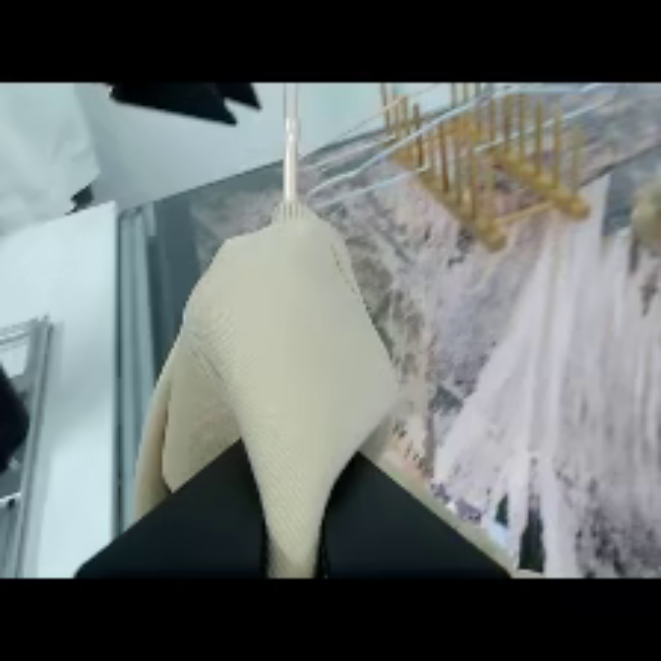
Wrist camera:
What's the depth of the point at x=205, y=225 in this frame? approximately 1033 mm
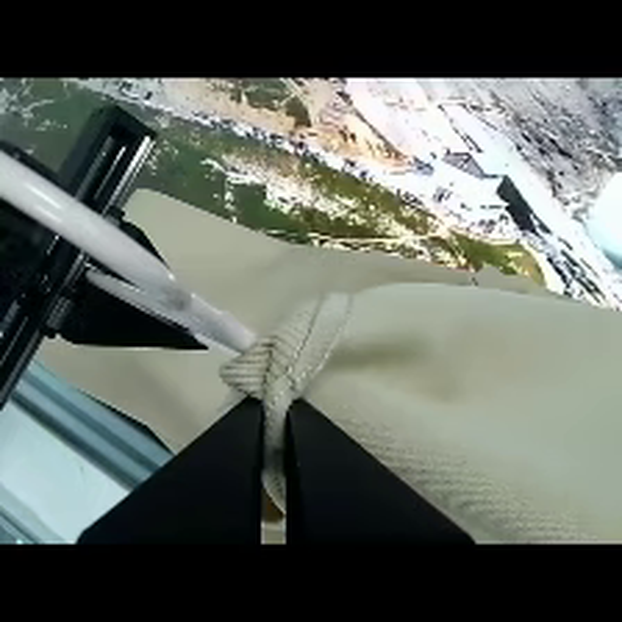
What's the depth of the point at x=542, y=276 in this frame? approximately 429 mm
